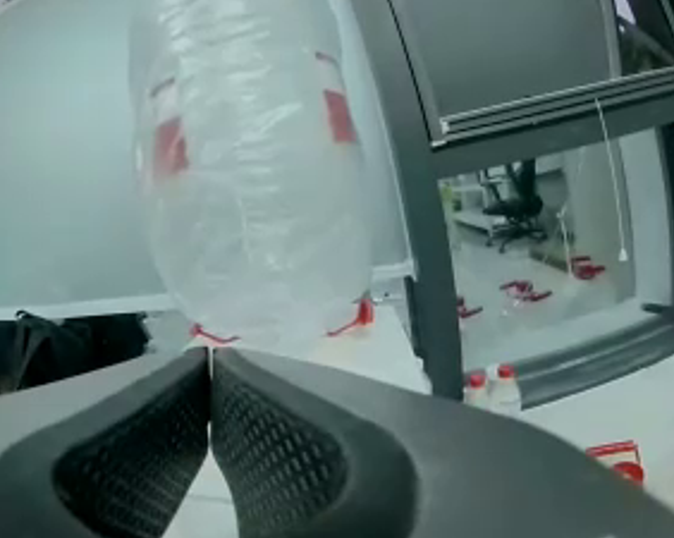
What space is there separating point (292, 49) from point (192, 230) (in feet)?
0.71

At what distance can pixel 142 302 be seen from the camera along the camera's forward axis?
101.3cm

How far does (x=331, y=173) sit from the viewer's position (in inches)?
14.13

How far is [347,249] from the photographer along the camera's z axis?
14.72 inches

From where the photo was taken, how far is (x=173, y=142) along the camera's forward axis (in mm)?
323

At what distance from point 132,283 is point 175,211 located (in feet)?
2.77

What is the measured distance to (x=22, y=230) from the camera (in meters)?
1.00

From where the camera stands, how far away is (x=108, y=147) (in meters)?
0.93

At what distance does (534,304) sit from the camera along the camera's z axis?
1438mm

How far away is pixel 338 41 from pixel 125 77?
0.87 meters

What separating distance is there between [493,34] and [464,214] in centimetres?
48.4

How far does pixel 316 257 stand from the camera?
0.34 m

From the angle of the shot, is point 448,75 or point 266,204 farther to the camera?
point 448,75

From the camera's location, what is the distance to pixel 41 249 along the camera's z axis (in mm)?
1014

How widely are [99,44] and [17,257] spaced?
2.911 ft

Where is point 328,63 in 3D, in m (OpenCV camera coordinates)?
(0.002, -0.229, 0.372)

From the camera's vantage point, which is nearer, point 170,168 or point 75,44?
point 170,168

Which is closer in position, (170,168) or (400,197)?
(170,168)

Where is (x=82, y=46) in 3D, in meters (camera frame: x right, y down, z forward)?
(-0.843, -0.747, 0.855)

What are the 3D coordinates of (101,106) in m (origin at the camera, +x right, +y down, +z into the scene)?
(-0.743, -0.508, 0.902)

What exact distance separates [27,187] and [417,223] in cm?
131.2
